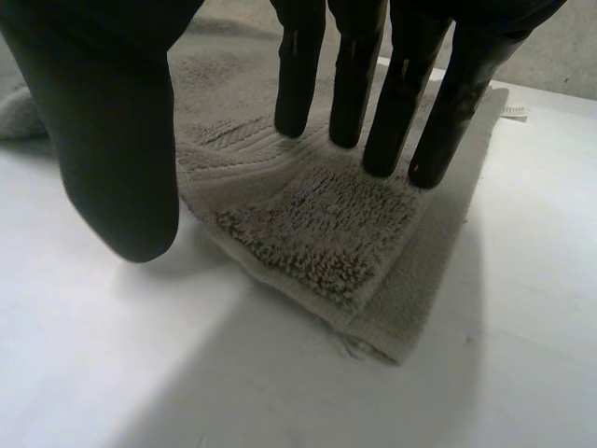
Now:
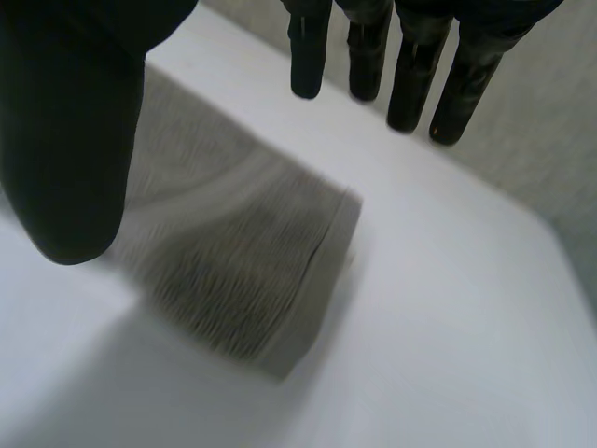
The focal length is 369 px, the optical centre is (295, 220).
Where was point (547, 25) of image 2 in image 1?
out of view
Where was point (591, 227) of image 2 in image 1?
out of view
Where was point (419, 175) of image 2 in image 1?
[593, 122]
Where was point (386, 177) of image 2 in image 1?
[560, 129]
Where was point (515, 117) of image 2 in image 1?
out of view
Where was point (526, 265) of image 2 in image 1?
out of view
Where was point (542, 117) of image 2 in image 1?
out of view
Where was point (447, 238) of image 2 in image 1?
out of view
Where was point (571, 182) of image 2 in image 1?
out of view
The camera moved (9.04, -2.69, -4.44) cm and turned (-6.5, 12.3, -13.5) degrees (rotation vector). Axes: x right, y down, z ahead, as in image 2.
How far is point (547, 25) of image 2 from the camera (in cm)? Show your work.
Match in image 1: out of view, so can't triangulate
Estimated depth ≈ 48.4 cm
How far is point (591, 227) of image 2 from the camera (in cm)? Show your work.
Match in image 1: out of view, so can't triangulate
Estimated depth ≈ 57.6 cm
